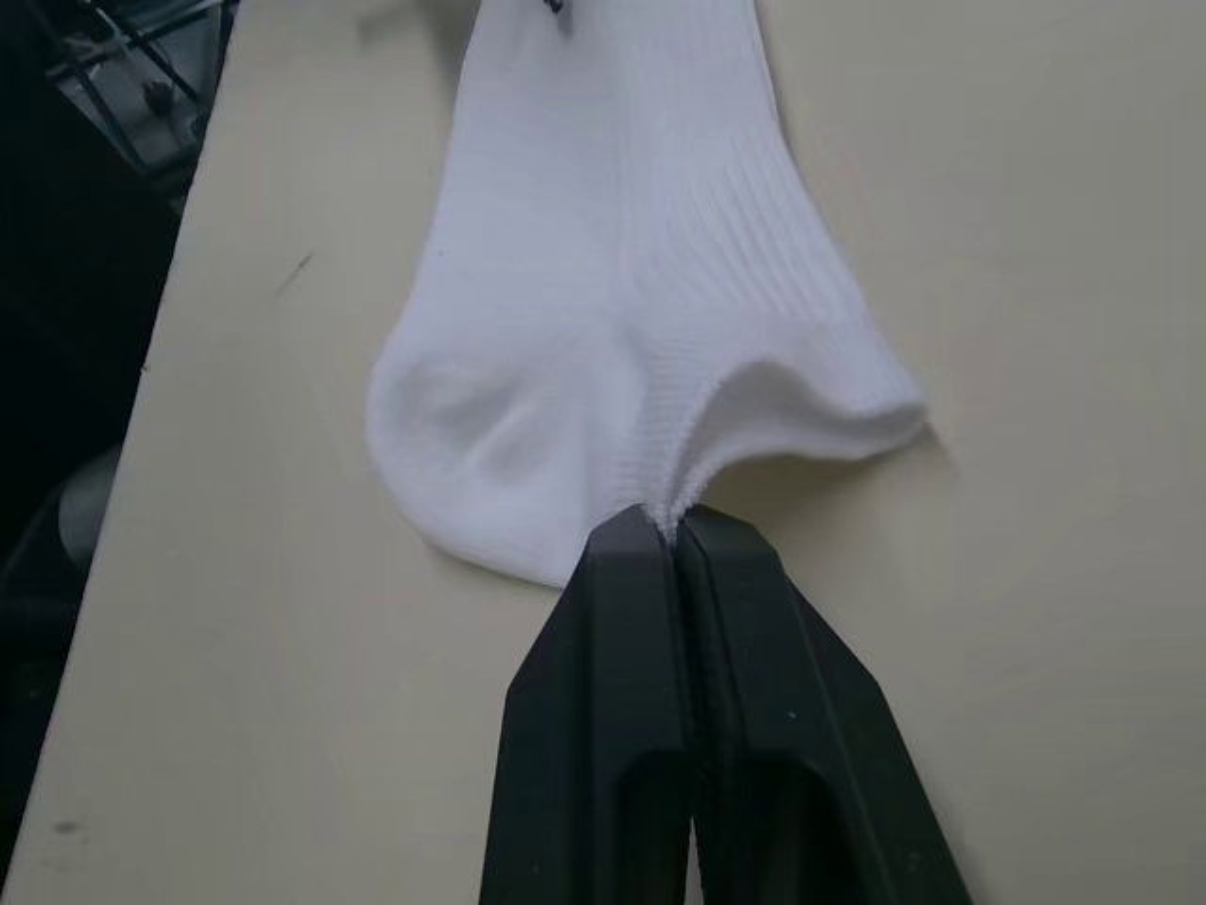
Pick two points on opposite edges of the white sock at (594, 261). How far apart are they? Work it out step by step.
Real span ≈ 9.3 cm
Opposite edges: (384, 349), (798, 177)
Span in the image = √((798 − 384)² + (349 − 177)²) = 448 px
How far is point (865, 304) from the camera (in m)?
0.133
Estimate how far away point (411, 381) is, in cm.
14.2
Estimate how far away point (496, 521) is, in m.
0.126
